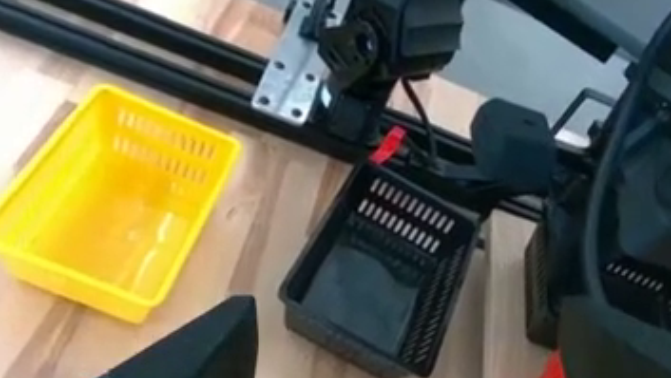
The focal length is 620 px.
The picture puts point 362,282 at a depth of 48.5 centimetres.
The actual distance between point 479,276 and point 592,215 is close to 20.0 centimetres.
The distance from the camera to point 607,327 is 8.8 centimetres.
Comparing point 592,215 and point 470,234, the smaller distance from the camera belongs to point 592,215.
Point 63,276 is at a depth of 36.3 centimetres.
